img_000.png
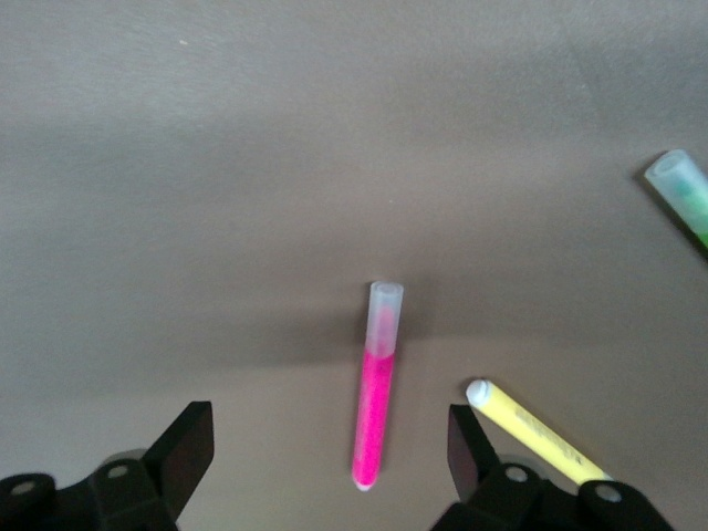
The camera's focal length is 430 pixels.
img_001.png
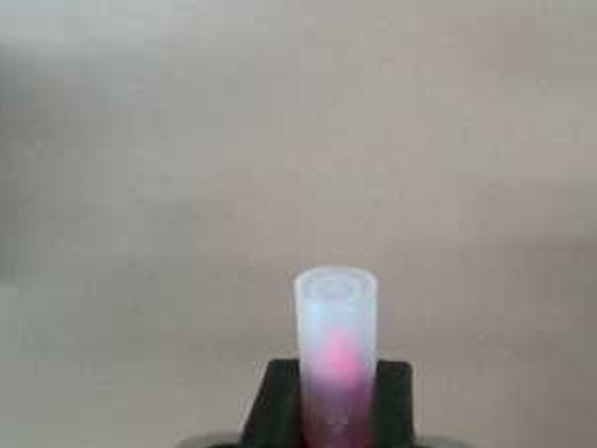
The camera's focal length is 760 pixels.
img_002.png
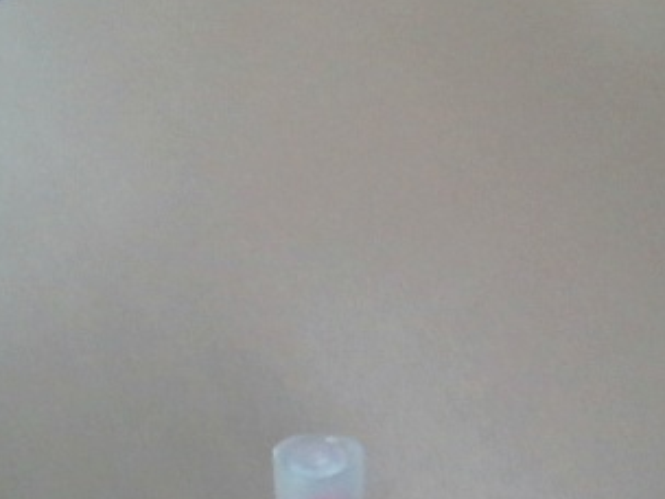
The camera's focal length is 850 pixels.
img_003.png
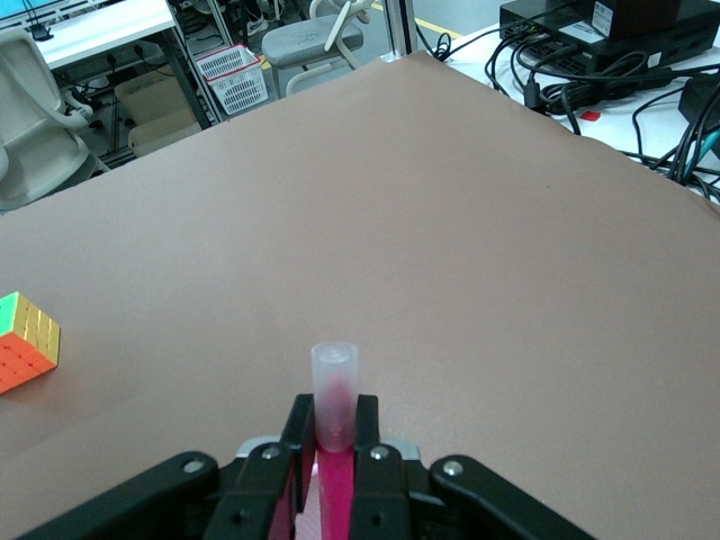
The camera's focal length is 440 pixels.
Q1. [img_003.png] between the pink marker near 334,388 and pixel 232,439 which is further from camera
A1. Pixel 232,439.

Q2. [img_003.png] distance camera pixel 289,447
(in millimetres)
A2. 123 mm.

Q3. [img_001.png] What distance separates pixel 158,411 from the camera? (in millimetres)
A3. 304 mm.

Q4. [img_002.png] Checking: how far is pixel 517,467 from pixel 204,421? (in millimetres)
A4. 163 mm.

